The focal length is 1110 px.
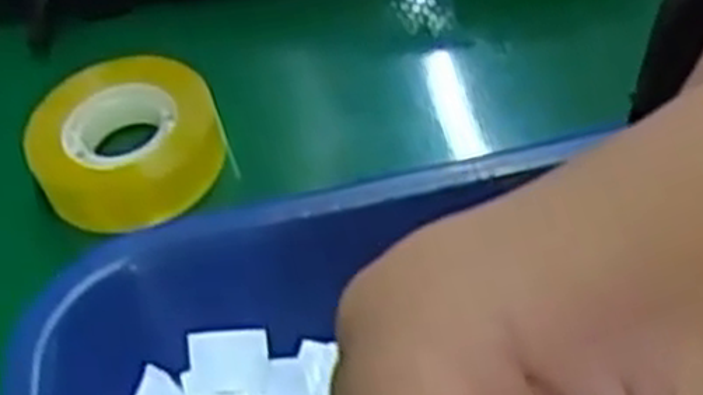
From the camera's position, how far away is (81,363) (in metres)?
0.274

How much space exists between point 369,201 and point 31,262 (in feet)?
0.657

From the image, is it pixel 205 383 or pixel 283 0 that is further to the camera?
pixel 283 0

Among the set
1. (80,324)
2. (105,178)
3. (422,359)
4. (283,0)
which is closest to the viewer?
(422,359)

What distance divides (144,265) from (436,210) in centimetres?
7.6

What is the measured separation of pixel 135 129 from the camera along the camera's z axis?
36.1cm

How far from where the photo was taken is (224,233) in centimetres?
28.4

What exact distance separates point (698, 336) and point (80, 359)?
18.4 cm

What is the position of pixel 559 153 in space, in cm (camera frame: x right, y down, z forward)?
(5.4, -1.2, 28.8)

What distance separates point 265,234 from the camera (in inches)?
11.21

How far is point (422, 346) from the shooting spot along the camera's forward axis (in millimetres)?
123

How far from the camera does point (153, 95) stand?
35.1cm

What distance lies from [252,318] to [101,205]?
71mm

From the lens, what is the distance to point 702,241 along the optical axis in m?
0.130

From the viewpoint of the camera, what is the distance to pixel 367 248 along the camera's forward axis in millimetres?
287

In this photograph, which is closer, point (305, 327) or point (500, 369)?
point (500, 369)

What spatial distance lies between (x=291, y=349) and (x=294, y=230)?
0.105 ft

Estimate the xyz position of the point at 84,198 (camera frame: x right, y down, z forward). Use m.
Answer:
(-0.079, 0.000, 0.331)

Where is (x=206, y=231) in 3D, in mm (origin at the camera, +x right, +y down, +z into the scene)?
(-37, 9, 285)

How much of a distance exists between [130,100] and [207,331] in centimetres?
9.8

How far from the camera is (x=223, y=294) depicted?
287 mm

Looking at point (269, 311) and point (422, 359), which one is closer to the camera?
point (422, 359)

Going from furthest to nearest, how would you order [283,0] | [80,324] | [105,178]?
[283,0] > [105,178] > [80,324]
